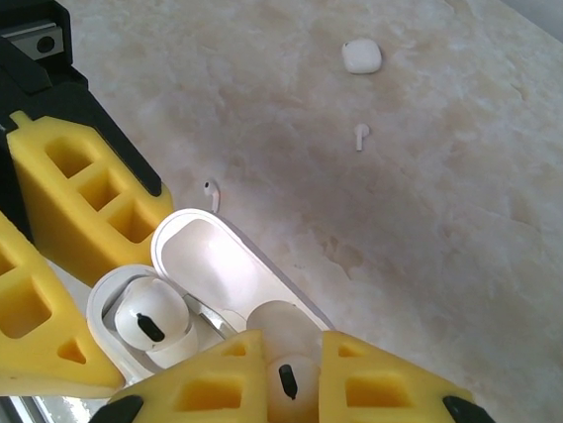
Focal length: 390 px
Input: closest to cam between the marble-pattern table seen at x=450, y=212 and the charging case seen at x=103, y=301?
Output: the charging case
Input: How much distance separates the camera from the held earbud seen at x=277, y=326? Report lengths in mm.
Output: 89 mm
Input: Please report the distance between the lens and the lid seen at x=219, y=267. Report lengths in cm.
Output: 9.5 cm
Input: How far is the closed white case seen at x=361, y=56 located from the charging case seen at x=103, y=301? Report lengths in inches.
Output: 17.3 in
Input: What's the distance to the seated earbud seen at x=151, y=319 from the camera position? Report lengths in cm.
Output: 8.4 cm
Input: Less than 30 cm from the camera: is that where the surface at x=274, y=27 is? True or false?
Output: false
